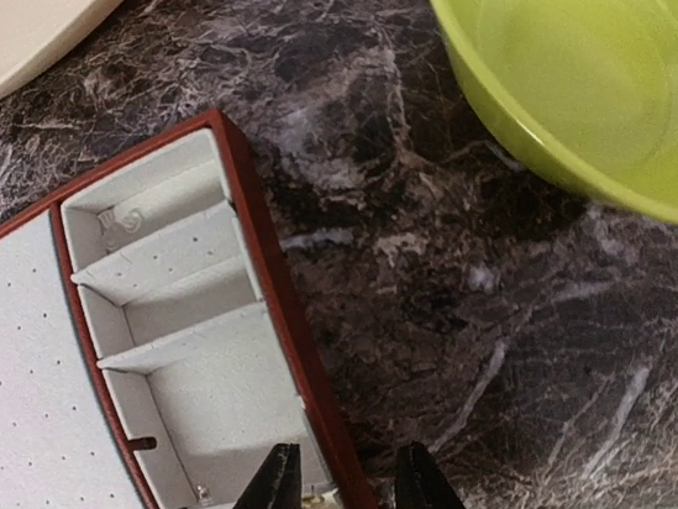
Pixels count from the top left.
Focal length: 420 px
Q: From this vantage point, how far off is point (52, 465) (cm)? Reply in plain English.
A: It's roughly 10.4 centimetres from the lens.
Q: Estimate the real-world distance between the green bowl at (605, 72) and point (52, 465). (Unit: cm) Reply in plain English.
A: Straight line: 21.5 centimetres.
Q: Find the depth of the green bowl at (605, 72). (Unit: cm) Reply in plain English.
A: 10.5 centimetres or so.
